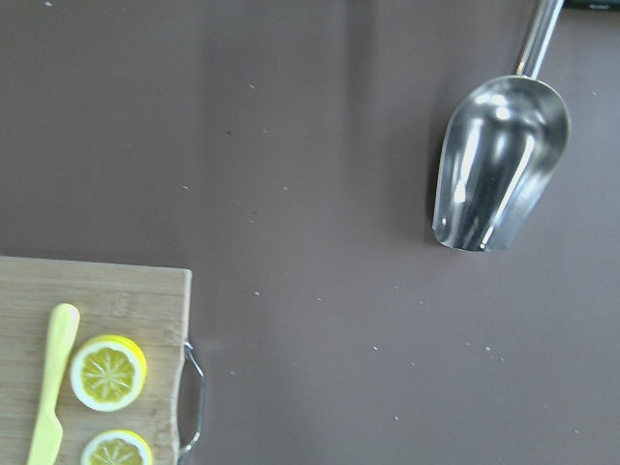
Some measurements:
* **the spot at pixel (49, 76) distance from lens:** 14.8 inches.
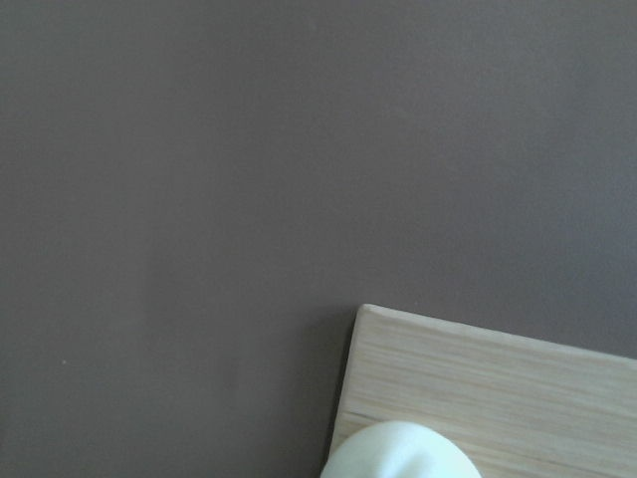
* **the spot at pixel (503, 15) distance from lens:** 8.1 inches.
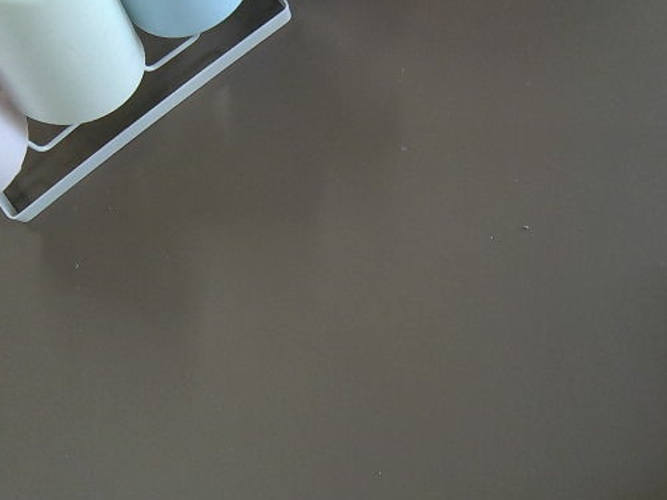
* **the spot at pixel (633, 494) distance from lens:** 14.2 inches.
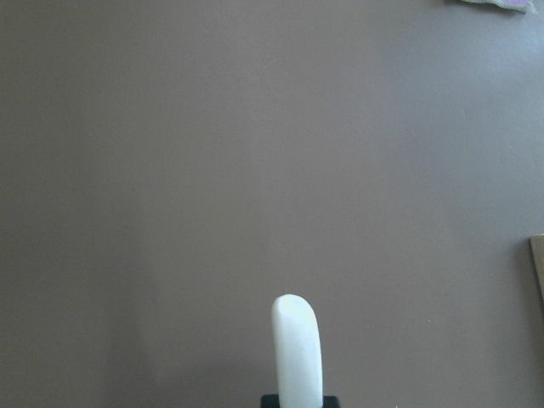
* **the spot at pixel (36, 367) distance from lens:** 9.1 inches.
